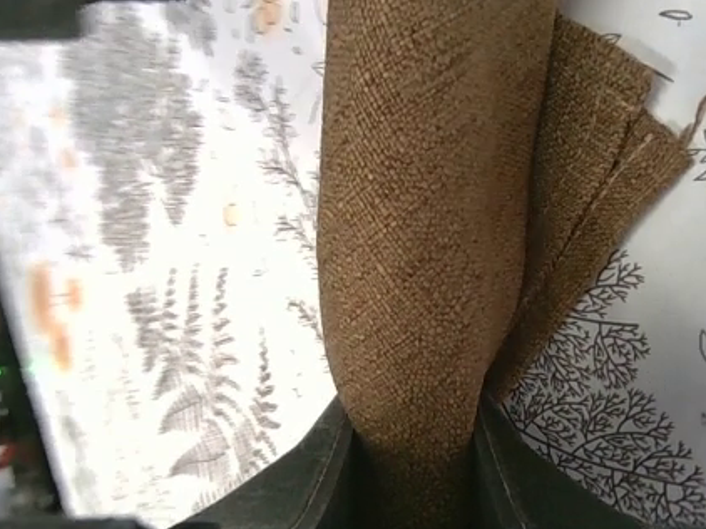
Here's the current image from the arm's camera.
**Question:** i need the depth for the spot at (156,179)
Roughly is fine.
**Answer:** approximately 28 cm

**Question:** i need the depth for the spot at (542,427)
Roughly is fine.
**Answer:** approximately 14 cm

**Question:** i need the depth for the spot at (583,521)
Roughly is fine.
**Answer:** approximately 7 cm

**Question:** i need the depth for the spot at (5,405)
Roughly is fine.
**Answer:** approximately 43 cm

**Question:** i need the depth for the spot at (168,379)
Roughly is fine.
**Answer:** approximately 27 cm

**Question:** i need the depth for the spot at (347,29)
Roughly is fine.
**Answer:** approximately 10 cm

